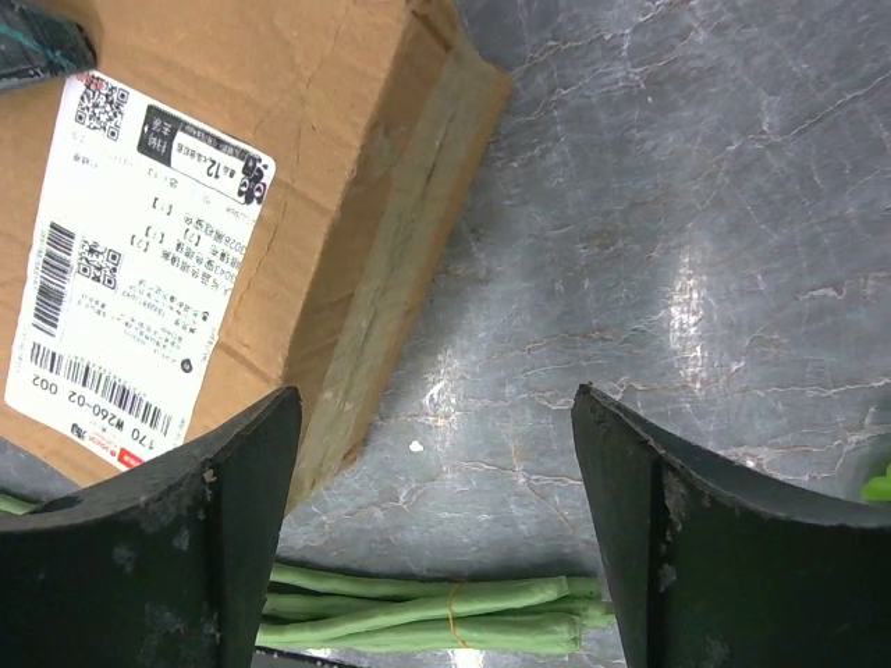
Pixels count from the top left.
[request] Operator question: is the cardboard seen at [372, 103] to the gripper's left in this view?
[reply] Yes
